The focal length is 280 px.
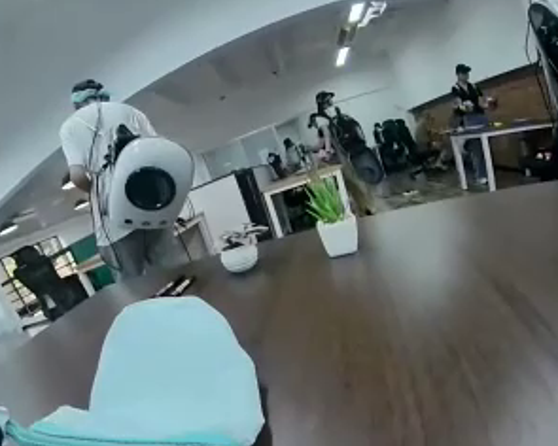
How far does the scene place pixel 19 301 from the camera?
354.3 centimetres

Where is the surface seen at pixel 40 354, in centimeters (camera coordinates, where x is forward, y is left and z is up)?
(35.0, 41.8, -21.6)

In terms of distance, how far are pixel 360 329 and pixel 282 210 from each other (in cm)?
341.4

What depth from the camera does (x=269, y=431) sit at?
0.466 ft

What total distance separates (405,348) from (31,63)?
4.202m

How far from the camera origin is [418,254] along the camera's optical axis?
0.353 m

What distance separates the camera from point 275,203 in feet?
10.628

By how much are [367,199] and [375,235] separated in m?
3.066

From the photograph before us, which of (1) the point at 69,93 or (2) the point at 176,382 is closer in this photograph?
(2) the point at 176,382

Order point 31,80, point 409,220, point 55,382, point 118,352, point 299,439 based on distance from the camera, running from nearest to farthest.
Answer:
point 299,439 < point 118,352 < point 55,382 < point 409,220 < point 31,80

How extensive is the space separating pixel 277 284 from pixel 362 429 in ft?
0.821

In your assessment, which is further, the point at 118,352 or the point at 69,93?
the point at 69,93

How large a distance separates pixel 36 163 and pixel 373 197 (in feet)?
13.322

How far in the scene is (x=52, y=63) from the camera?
252.3 cm

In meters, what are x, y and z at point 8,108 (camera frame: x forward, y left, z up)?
(2.632, 3.185, 1.745)

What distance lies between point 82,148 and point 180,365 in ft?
4.227

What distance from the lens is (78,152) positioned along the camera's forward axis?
3.536 feet

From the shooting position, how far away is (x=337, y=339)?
0.225 metres

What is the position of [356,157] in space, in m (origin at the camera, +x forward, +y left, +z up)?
(3.325, -0.851, 0.720)

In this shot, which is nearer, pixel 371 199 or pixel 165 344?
pixel 165 344

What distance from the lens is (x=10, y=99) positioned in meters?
2.600

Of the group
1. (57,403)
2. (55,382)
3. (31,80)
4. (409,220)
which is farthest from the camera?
(31,80)

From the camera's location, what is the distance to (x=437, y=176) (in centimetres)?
487.7
